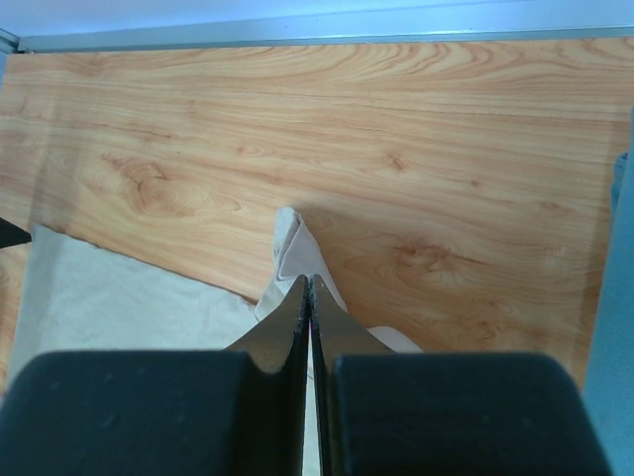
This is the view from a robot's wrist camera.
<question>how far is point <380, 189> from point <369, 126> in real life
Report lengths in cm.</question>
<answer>5.1 cm.</answer>
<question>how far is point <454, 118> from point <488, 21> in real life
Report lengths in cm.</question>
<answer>7.5 cm.</answer>
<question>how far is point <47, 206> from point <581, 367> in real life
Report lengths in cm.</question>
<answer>60.6 cm.</answer>
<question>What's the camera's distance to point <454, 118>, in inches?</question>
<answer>10.2 in.</answer>
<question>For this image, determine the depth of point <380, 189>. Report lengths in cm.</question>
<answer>28.0 cm.</answer>
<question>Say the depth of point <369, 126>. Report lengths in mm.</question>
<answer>289 mm.</answer>
